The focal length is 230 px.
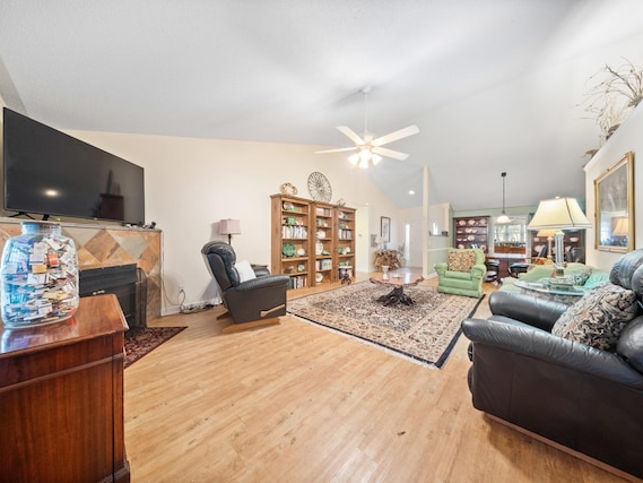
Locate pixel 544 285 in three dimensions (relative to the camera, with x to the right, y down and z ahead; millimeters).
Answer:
(2003, 393, 1996)

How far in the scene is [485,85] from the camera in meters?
3.02

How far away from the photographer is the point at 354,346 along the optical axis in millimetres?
2249

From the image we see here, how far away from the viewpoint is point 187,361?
2.05 metres

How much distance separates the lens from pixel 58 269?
89cm

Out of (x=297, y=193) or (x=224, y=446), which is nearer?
(x=224, y=446)

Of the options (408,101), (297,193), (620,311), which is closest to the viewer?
(620,311)

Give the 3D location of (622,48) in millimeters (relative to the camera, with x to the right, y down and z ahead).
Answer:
(3203, -2054, 2330)

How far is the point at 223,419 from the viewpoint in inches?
55.8

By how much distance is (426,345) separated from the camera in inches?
87.1

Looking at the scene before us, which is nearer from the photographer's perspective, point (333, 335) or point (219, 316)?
point (333, 335)

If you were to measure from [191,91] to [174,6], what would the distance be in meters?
0.86

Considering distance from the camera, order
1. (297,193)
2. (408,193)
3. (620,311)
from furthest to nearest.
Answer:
(408,193)
(297,193)
(620,311)

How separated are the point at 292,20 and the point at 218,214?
2.83 metres

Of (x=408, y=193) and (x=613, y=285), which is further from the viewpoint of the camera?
(x=408, y=193)

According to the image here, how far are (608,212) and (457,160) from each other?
3.15m

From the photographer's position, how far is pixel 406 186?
263 inches

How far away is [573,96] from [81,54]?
556 cm

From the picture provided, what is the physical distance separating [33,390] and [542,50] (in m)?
4.28

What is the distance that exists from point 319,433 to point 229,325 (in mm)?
1841

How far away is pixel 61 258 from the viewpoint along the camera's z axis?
904 millimetres

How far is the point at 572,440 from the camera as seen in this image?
1.06 m

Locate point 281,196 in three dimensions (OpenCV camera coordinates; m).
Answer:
(-0.72, -0.85, 4.39)
